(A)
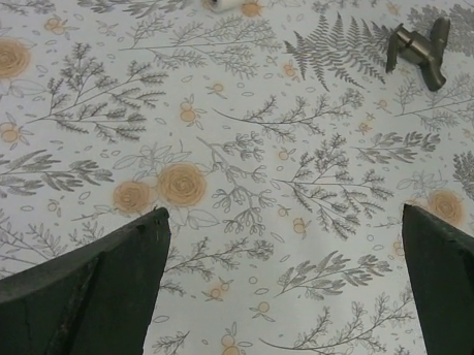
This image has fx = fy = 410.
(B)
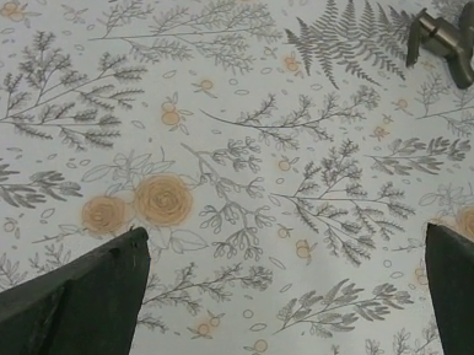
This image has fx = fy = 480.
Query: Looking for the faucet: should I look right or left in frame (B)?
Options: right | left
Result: right
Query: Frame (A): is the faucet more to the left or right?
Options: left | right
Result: right
